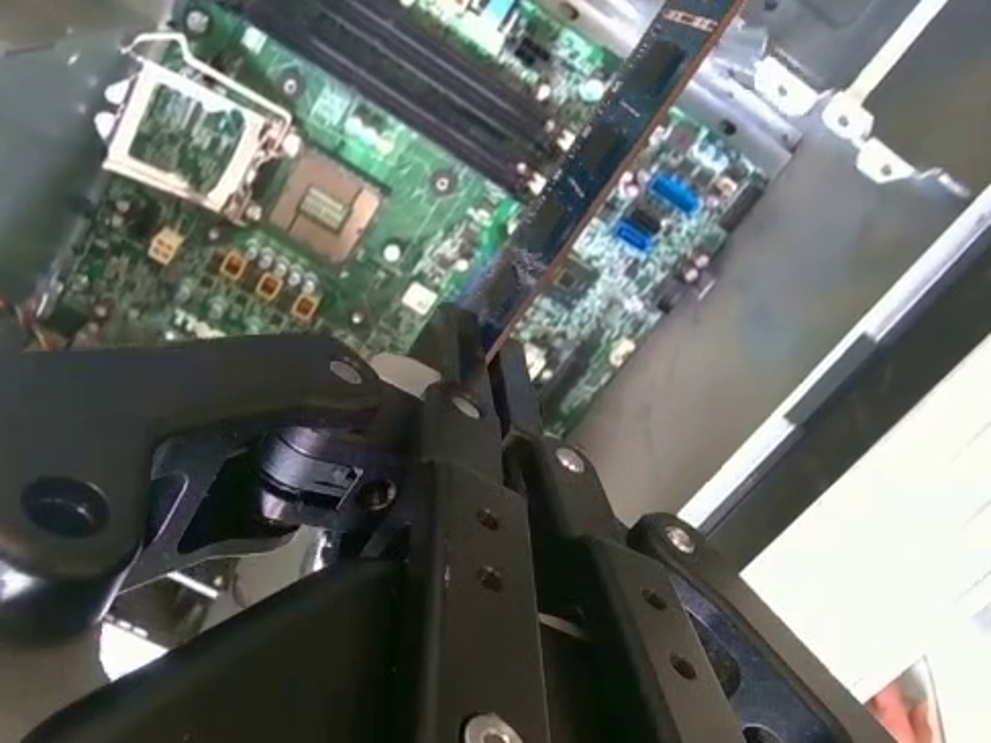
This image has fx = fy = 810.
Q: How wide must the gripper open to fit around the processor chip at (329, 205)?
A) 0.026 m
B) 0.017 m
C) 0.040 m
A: C
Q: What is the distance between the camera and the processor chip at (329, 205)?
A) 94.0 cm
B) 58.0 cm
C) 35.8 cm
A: C
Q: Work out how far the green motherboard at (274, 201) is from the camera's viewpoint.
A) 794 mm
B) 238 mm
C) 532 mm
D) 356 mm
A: D
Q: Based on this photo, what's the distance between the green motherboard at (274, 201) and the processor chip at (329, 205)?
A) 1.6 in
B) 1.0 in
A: B
